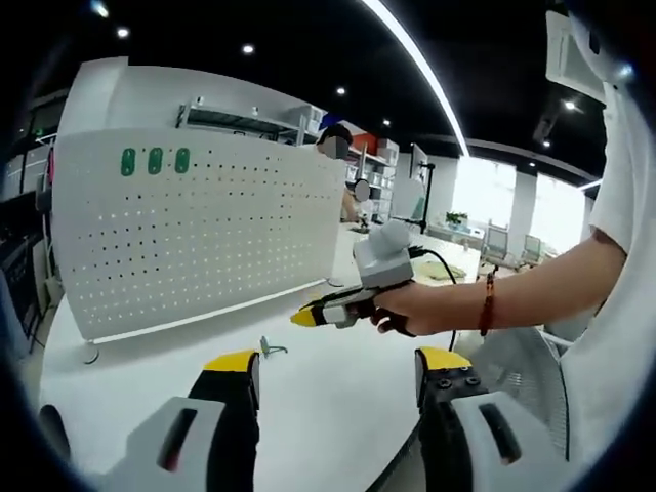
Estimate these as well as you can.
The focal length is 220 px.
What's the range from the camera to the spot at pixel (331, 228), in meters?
0.635 m
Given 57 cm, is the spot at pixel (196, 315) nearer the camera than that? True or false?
true
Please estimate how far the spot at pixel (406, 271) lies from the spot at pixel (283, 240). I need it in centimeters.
33.9 cm
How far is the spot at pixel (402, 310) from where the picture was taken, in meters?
0.240 m
